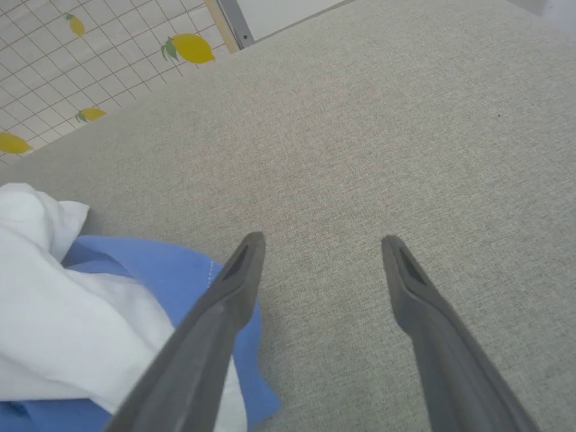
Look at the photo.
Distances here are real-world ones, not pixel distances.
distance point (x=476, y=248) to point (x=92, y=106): 94.4 cm.
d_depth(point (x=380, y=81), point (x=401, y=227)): 7.1 cm.
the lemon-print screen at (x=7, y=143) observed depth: 82.6 cm.
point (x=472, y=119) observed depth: 19.5 cm.
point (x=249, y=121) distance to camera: 25.8 cm.
